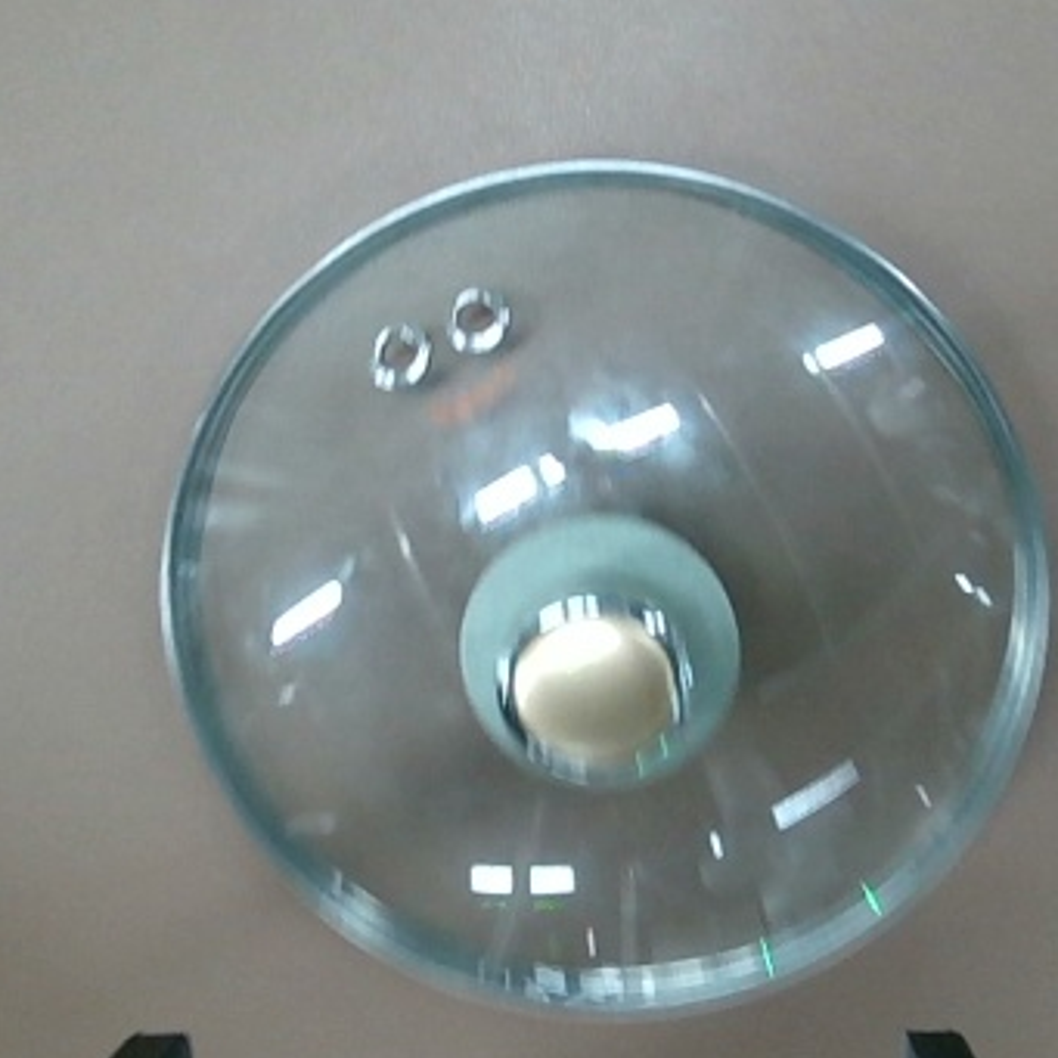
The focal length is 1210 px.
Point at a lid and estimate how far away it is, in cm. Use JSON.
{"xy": [606, 553], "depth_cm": 29.7}
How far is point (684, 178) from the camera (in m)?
0.300
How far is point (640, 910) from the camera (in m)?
0.357
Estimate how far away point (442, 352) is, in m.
0.313
